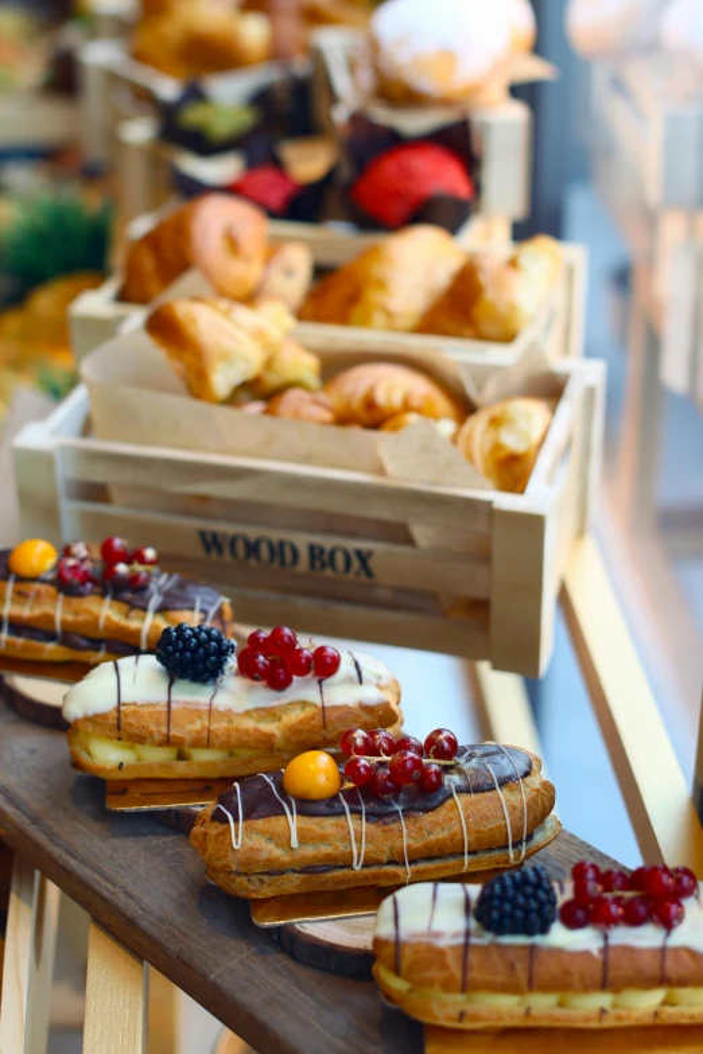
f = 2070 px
Are the camera and the wooden crate slat at (275, 483) less than 200 centimetres apart? Return a boolean.
=> True
Find the distance between the croissant at (388, 282) and the camera. I need it in cm.
=> 108.0 centimetres.
distance camera the blackberry at (517, 903)
I need it in cm.
=> 73.8 centimetres.
